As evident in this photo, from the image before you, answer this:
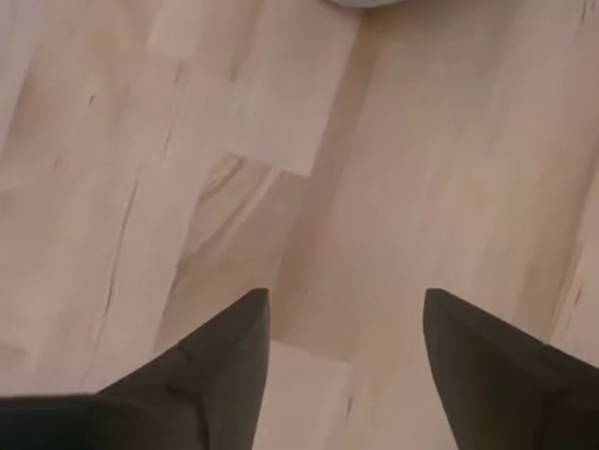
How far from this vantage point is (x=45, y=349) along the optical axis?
205 millimetres

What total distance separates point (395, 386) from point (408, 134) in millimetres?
125

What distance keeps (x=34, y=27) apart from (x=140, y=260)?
11.9 cm

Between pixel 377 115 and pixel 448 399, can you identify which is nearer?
pixel 448 399

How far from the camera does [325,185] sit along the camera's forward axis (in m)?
0.21

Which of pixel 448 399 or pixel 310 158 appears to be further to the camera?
pixel 310 158

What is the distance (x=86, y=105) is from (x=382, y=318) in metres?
0.17

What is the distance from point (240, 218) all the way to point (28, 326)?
0.11 m

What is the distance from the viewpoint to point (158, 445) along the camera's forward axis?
0.146 feet

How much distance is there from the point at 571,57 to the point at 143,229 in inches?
9.12

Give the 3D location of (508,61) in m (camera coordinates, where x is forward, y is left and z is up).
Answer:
(0.218, -0.106, 0.083)

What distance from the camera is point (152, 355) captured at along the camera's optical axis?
0.21 metres

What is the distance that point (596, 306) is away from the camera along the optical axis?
21.9cm

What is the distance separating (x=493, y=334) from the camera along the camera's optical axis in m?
0.08

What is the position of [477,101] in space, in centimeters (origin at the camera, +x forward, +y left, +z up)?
(21.7, -9.0, 6.2)

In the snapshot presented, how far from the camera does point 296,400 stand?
211 millimetres

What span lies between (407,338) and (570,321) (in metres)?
0.09

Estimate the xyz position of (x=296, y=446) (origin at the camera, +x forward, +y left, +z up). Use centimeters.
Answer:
(21.0, 0.1, -10.8)

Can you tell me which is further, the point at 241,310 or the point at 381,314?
the point at 381,314

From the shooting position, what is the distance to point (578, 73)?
0.721 ft

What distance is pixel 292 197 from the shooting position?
0.695ft
